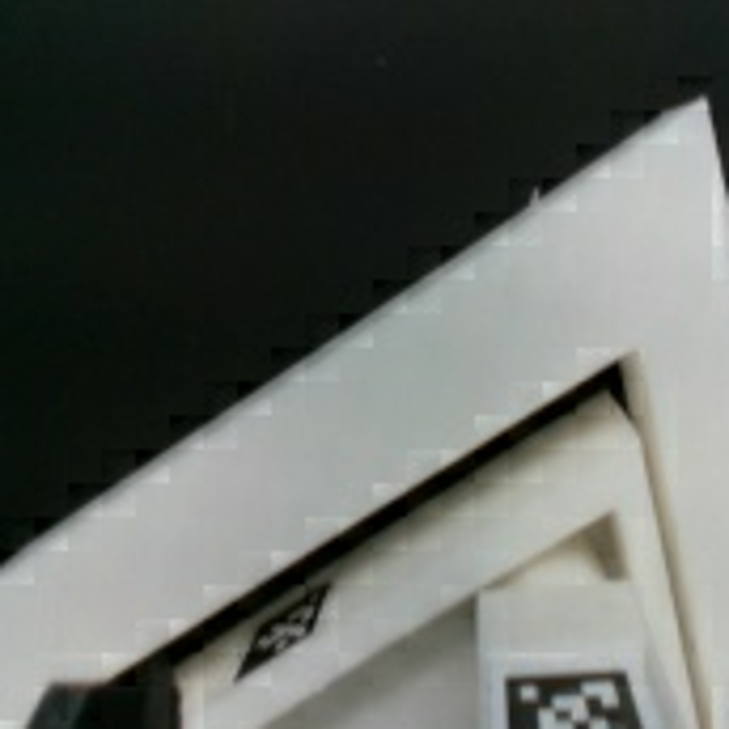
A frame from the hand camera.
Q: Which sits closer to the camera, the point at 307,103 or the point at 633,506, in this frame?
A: point at 633,506
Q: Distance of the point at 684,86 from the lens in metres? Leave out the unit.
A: 0.142
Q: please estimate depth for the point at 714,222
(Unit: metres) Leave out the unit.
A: 0.119
